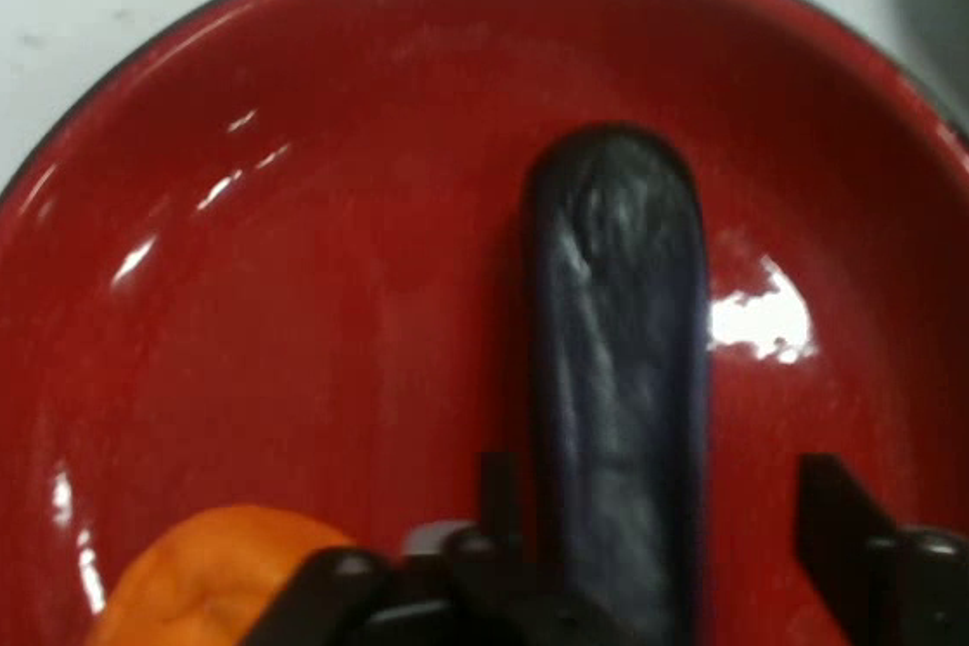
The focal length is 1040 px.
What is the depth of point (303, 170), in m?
0.271
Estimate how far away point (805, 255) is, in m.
0.247
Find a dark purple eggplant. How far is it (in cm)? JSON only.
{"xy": [613, 210], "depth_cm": 22.5}
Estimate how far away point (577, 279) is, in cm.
22.1
